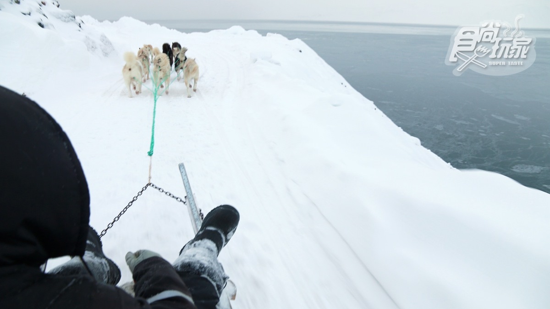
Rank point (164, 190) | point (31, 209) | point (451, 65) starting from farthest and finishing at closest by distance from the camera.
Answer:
point (451, 65), point (164, 190), point (31, 209)

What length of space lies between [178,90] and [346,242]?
5.40m

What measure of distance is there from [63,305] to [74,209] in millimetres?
206

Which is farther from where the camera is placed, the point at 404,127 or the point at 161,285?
the point at 404,127

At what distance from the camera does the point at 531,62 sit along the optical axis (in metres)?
25.3

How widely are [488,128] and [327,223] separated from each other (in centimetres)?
1408

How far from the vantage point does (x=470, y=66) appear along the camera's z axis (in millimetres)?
25312

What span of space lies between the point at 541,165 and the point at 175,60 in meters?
12.1

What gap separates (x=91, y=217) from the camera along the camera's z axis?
241 centimetres

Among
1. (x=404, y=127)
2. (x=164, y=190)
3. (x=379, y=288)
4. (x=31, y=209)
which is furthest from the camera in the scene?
(x=404, y=127)

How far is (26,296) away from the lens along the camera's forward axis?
23.6 inches

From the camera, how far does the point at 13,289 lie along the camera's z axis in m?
0.59

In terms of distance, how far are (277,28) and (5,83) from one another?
260 feet

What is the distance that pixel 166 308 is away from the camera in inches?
35.7

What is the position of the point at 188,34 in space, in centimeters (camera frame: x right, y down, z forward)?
(-626, -867, 2053)

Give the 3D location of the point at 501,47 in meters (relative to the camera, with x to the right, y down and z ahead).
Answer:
(10.52, -4.98, 13.25)

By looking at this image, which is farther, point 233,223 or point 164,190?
point 164,190

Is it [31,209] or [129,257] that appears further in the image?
[129,257]

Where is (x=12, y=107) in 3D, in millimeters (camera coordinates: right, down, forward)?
(-577, -103, 625)

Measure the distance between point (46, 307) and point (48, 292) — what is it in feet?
0.12

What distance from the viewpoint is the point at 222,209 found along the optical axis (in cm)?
195

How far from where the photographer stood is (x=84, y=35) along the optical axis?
9.61 m

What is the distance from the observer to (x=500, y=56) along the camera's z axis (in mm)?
13211
